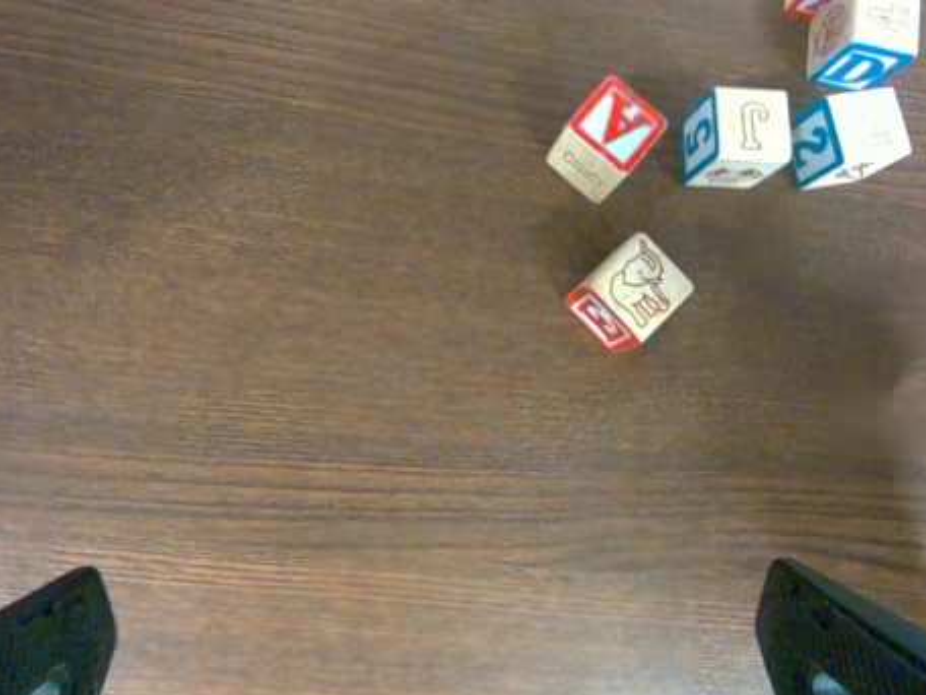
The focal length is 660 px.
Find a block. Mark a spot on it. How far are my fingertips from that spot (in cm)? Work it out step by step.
Where the fingertips would meet: pixel (434, 601), depth ≈ 9.5 cm
Block: pixel (634, 287), depth ≈ 24.2 cm
Forward = object depth - fingertip depth = 24.2 - 9.5 = 14.7 cm
Right of the fingertips ≈ 7.2 cm
Down from the fingertips ≈ -6.3 cm
Straight-line distance = √(forward² + right² + down²) = √(14.7² + 7.2² + (-6.3)²) = 17.5 cm
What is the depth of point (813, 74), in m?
0.295
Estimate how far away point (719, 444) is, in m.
0.270
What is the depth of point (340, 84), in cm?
27.3
